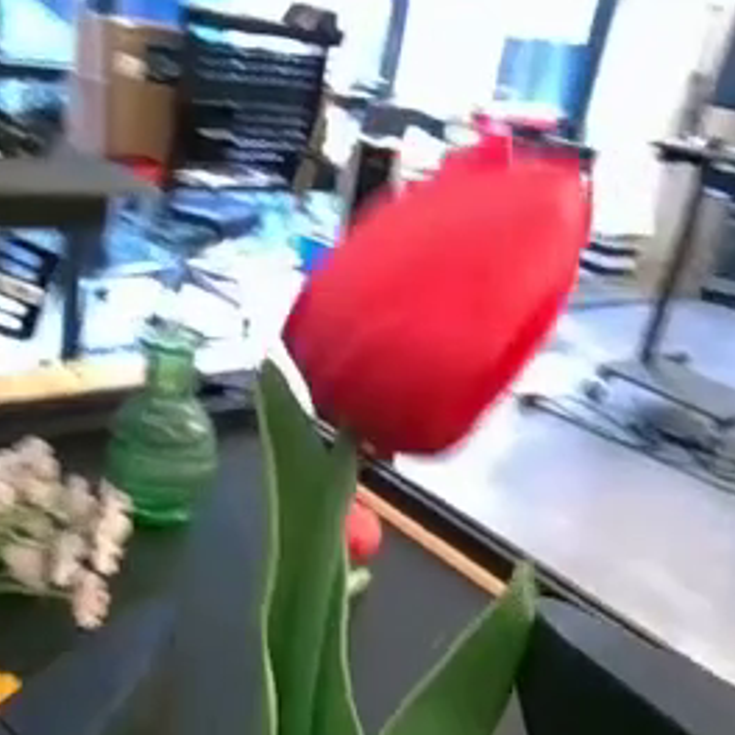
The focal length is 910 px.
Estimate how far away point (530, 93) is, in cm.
473.0
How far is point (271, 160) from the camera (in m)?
2.509
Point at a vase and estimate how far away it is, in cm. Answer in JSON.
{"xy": [165, 438], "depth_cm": 62.2}
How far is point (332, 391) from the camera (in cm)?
11.0
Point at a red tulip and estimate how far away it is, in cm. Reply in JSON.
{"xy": [430, 302], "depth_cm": 10.6}
